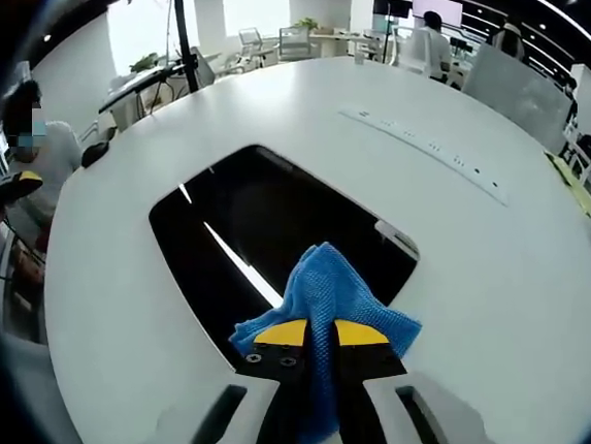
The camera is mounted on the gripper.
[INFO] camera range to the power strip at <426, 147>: 0.259 metres.
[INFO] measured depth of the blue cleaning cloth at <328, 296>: 0.115 metres.
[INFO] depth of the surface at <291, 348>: 0.080 metres.
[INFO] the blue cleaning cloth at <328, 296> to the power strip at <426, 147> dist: 0.268 metres.
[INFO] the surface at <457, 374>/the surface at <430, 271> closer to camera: The surface at <457, 374>.
